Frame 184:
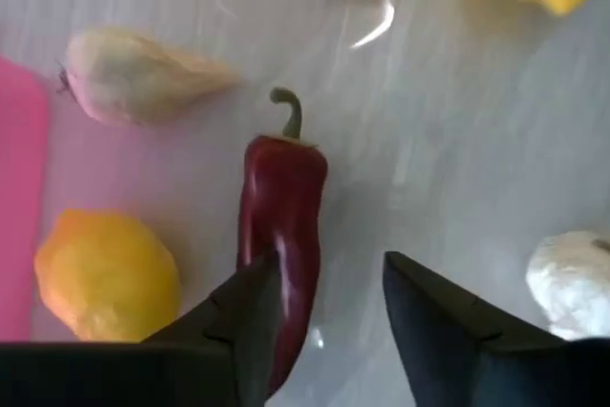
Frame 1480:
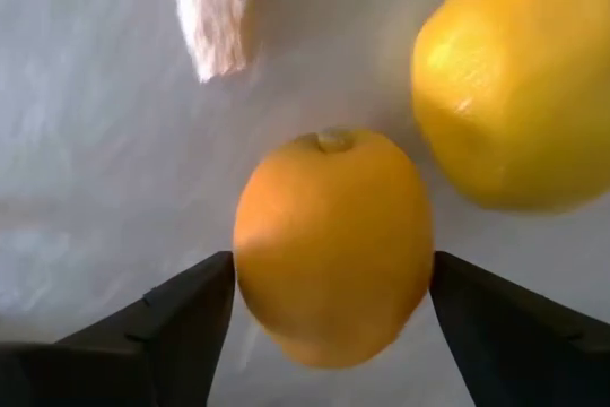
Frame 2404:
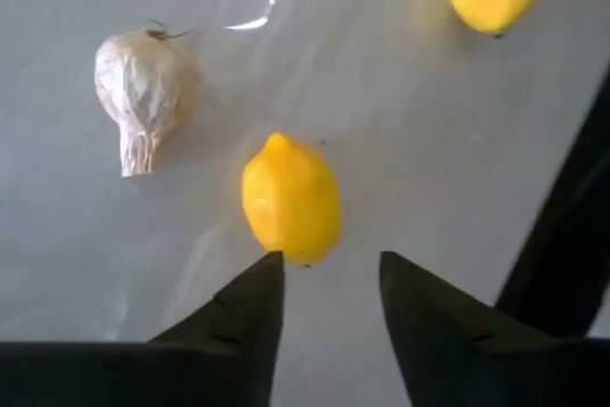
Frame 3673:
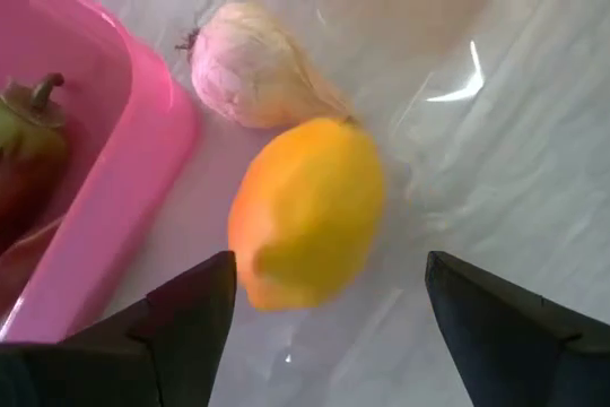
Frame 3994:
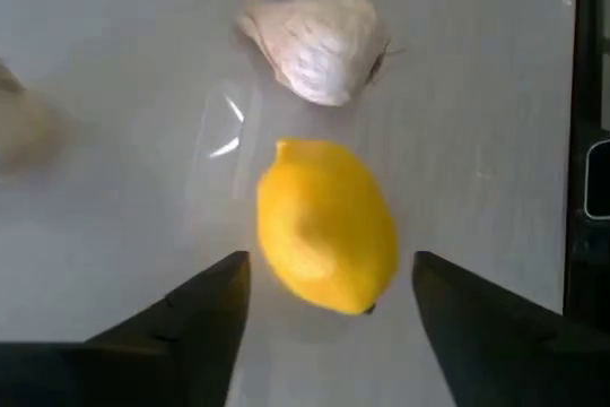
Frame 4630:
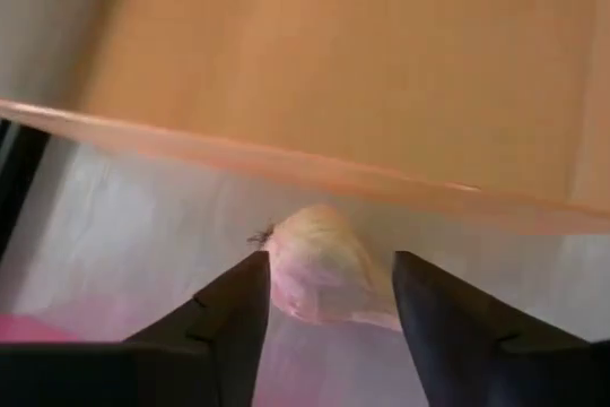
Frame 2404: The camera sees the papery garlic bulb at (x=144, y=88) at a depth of 6.0 in.
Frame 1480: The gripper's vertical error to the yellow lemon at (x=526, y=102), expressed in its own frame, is 2.0 in up.
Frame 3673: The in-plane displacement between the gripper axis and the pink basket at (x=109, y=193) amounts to 2.8 in left and 0.8 in up.
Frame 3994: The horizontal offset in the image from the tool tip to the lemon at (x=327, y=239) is 0.1 in left.
